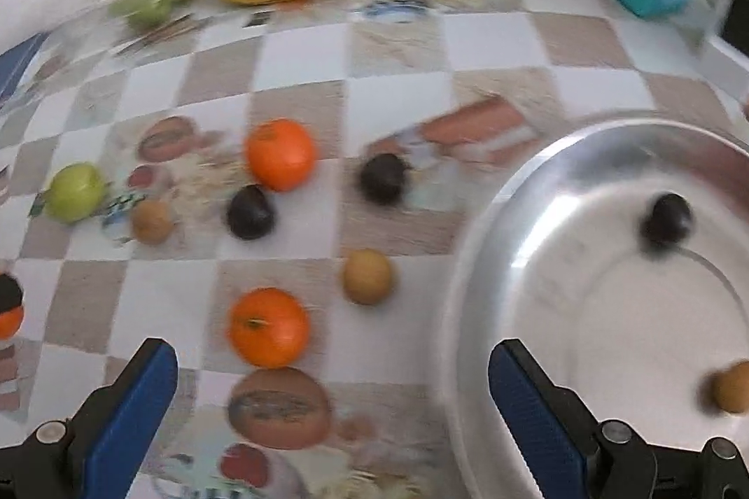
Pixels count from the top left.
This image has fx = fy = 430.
[request] Which image direction, right or left, takes a centred tool toward the green fruit at 77,190?
[reply] left
[request] Using column numbers that increase to the right, is the column of the green fruit at 77,190 the bigger number compared with the tan round fruit at 368,275?
[reply] no
[request] To drag a selection box from the center of the tan round fruit at 368,275 to the center of the green fruit at 77,190 in top-origin pixel coordinates, would the y displacement be negative or positive?
[reply] negative
[request] Reading the picture upward from its lower edge, which comes last, the green fruit at 77,190 or the tan round fruit at 368,275?
[reply] the green fruit
